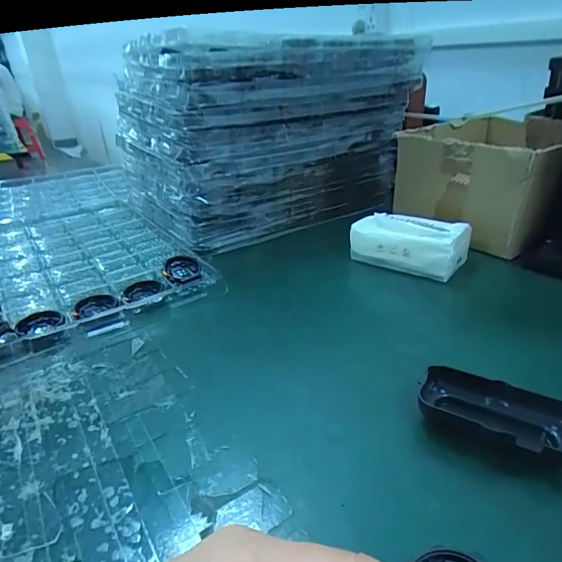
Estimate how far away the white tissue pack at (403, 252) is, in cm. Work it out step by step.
Endpoints: (349, 239), (468, 254)
Real size: about 16.8 cm
Size in pixels = sqrt((468 - 349)^2 + (254 - 239)^2) = 120 px
Focal length: about 420 px
Distance = focal length * real size / size in pixels = 420 * 16.8 / 120 = 58.8 cm
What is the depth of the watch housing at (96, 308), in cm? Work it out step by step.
Endpoints: (72, 316), (118, 299)
Real size: about 5.8 cm
Size in pixels = sqrt((118 - 72)^2 + (316 - 299)^2) = 49 px
Distance = focal length * real size / size in pixels = 420 * 5.8 / 49 = 49.7 cm
